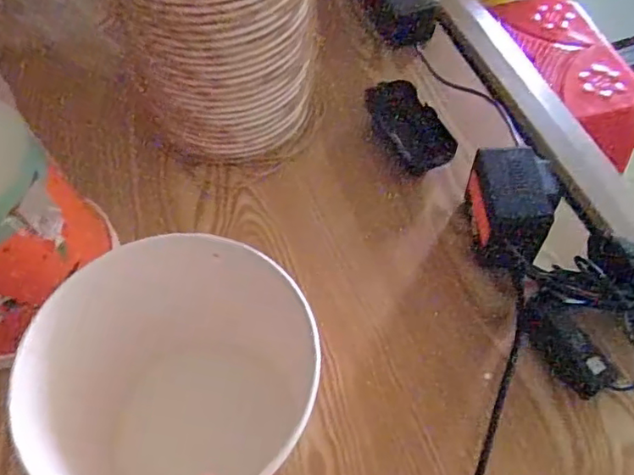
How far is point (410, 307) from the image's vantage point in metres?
0.479

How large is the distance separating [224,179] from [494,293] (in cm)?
26.3

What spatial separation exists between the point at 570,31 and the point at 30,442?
3.188 ft

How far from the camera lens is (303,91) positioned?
21.72 inches

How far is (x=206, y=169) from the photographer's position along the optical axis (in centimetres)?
55.1

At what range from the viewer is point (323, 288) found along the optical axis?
484mm

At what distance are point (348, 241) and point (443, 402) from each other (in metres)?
0.161

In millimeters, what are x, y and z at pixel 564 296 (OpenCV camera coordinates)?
(190, 45, 443)

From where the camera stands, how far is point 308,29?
499 mm

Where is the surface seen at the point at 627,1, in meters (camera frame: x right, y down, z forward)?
(0.961, -0.731, 1.786)

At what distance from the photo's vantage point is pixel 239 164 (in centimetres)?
55.2

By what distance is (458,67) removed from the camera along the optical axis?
2.012 ft

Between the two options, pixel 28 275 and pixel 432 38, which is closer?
pixel 28 275

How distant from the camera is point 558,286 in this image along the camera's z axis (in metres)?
0.444

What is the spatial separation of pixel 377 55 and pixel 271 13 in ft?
0.656

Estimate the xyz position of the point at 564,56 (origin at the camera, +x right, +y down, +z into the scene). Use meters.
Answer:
(0.396, -0.289, 0.921)

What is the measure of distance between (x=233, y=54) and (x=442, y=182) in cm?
21.8

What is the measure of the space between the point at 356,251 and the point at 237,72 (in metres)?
0.184

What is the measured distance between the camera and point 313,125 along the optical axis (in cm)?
57.6

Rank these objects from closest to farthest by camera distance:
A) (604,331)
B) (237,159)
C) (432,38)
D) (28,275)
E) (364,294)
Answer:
(28,275), (604,331), (364,294), (237,159), (432,38)

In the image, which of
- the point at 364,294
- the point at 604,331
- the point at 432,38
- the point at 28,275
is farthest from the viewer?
the point at 432,38

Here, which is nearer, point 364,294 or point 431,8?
point 364,294

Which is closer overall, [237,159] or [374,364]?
[374,364]
